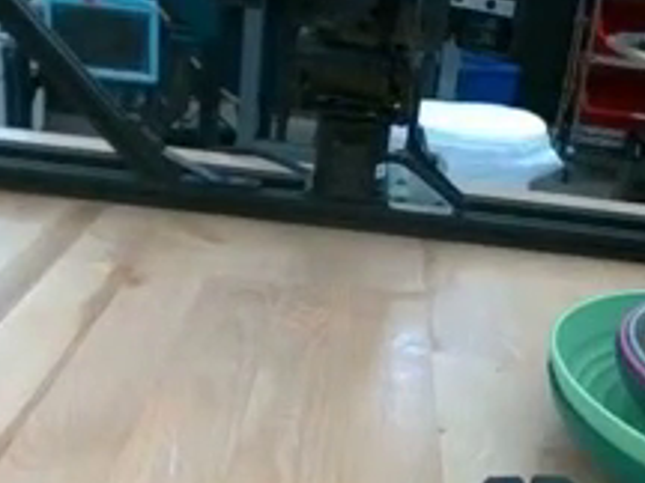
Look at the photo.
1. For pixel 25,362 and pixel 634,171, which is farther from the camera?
Pixel 634,171.
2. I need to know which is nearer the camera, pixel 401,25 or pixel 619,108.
Pixel 401,25.
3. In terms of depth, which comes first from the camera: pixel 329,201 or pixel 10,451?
Pixel 10,451.
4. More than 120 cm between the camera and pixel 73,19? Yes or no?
Yes.
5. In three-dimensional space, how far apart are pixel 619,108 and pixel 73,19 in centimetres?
214.2 cm.
